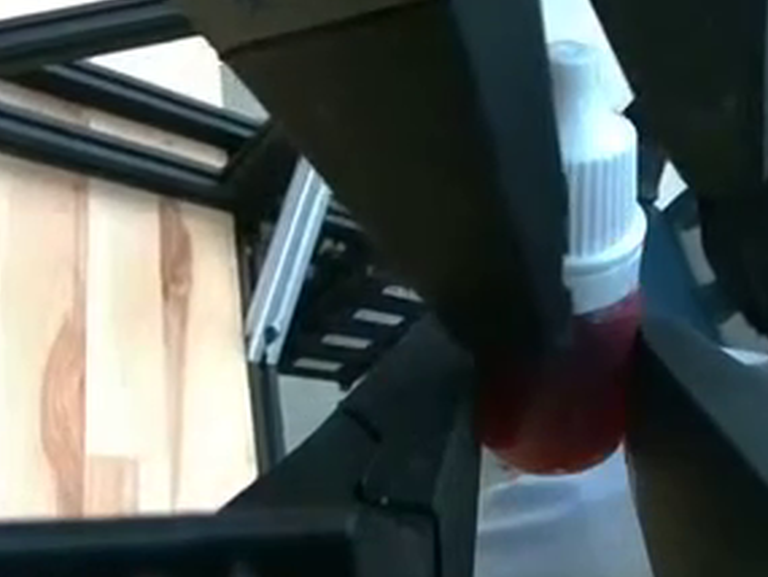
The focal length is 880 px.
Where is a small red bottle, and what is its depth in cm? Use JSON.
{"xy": [556, 395], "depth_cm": 9.3}
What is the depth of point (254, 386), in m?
0.518
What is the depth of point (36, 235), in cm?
47.5
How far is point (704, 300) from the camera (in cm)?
201.4
